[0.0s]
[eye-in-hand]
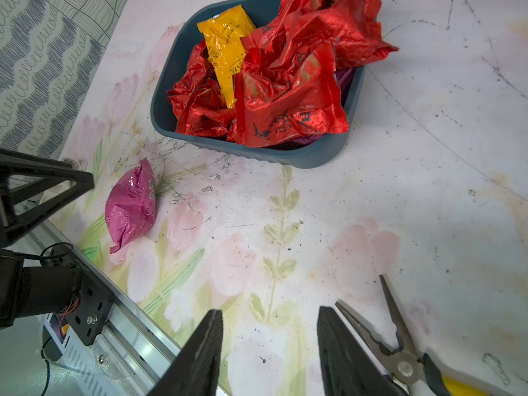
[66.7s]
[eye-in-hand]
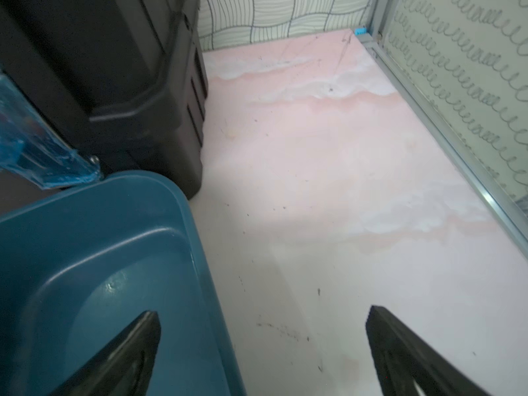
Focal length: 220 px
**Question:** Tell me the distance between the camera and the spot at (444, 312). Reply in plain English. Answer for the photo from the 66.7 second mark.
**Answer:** The photo places the spot at (444, 312) at a depth of 0.166 m.

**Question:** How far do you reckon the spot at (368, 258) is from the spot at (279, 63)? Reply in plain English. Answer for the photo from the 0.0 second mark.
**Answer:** From the spot at (368, 258) to the spot at (279, 63) it is 0.171 m.

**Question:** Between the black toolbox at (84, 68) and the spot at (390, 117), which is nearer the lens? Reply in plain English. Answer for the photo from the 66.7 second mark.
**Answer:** Measured from the camera, the closer of the spot at (390, 117) and the black toolbox at (84, 68) is the black toolbox at (84, 68).

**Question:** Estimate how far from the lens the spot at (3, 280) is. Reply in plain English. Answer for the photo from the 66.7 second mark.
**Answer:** The camera is separated from the spot at (3, 280) by 0.156 m.

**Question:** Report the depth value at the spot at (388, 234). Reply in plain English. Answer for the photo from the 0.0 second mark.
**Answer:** In camera coordinates, the spot at (388, 234) has a depth of 0.197 m.

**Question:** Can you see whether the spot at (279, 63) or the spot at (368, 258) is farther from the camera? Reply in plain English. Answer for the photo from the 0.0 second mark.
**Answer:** As for the spot at (279, 63) and the spot at (368, 258), the farther away is the spot at (368, 258).

